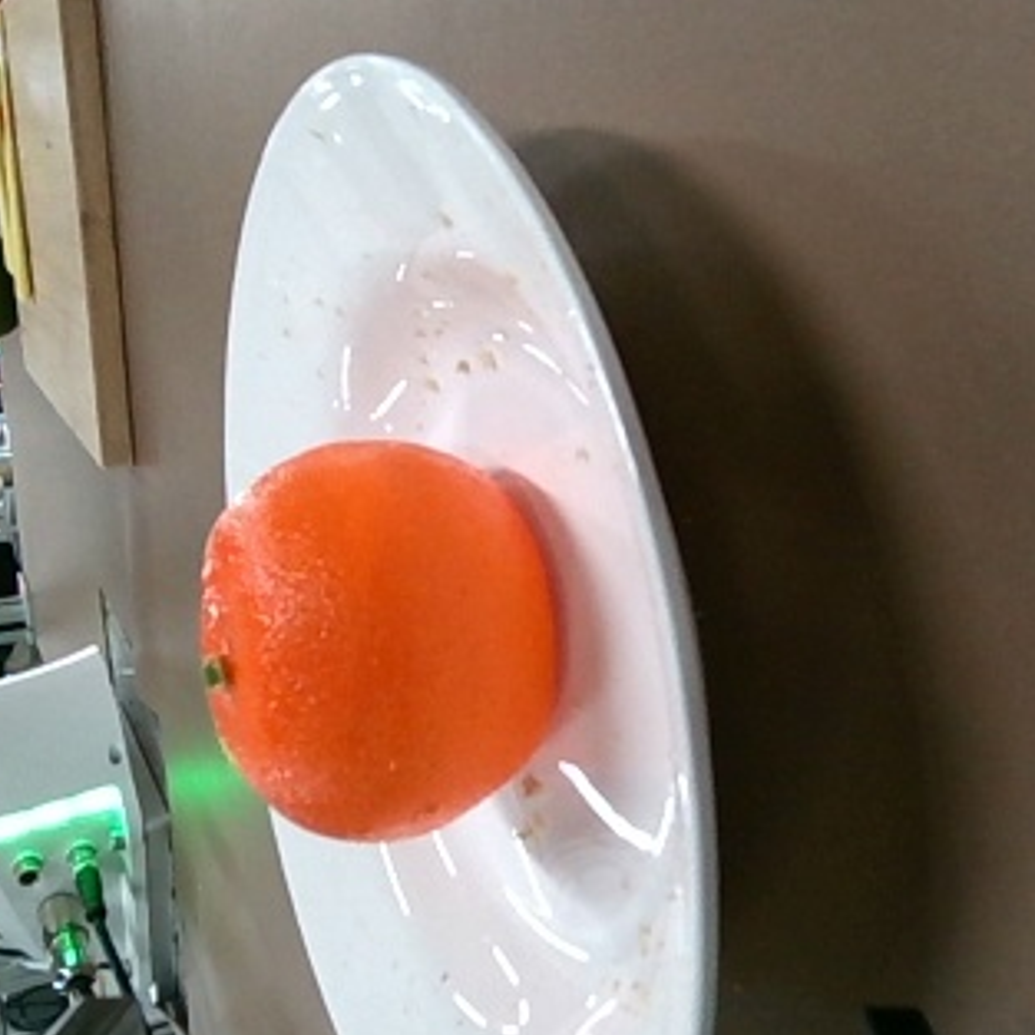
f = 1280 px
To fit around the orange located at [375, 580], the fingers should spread six centimetres.
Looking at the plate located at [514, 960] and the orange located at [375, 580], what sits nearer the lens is the orange.
